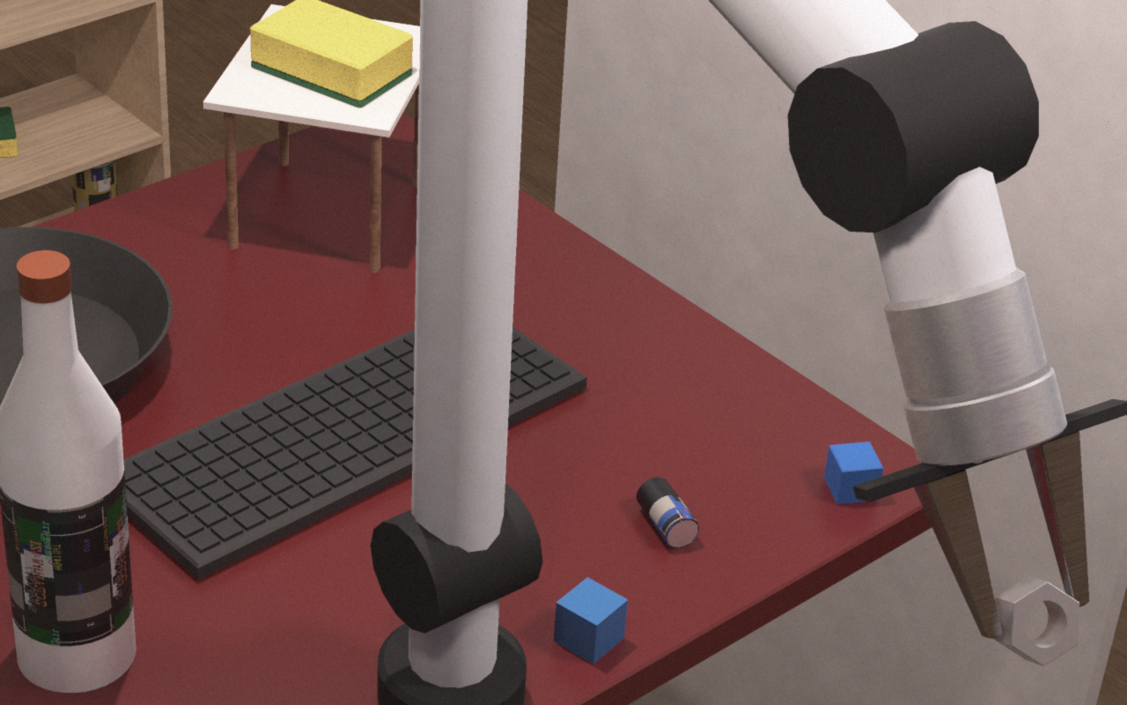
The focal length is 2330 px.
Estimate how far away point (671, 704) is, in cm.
254.8
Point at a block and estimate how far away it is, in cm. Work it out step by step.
Location: (590, 619)
Opposite edges: (572, 651), (608, 588)
Size in the image = √((608 - 572)² + (651 - 588)²) = 73 px
True size ≈ 4.8 cm
Distance from the camera = focal length × true size / size in the image = 2330 × 4.8 / 73 = 153.2 cm
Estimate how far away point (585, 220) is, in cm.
235.9
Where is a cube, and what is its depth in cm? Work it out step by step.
Location: (850, 469)
Opposite edges: (824, 475), (883, 470)
Size in the image = √((883 - 824)² + (475 - 470)²) = 59 px
True size ≈ 4.4 cm
Distance from the camera = focal length × true size / size in the image = 2330 × 4.4 / 59 = 173.8 cm
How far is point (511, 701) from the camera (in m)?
1.468
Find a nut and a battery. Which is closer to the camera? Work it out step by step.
Nut: at (1057, 627), depth ≈ 102.3 cm
Battery: at (667, 512), depth ≈ 163.1 cm
Depths: 102.3 < 163.1
Answer: nut
